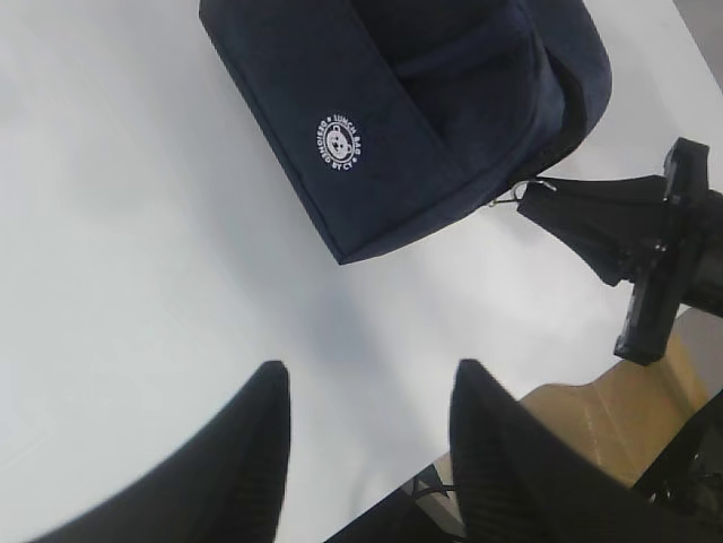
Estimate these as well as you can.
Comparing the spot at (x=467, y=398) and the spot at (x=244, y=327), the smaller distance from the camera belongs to the spot at (x=467, y=398).
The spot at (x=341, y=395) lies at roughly 40.6 cm from the camera.
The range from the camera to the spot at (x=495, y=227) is 50.4 cm.
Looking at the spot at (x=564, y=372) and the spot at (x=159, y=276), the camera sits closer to the spot at (x=159, y=276).
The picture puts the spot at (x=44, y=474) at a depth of 32.4 cm.
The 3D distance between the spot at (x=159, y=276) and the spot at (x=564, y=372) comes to 35.2 cm.
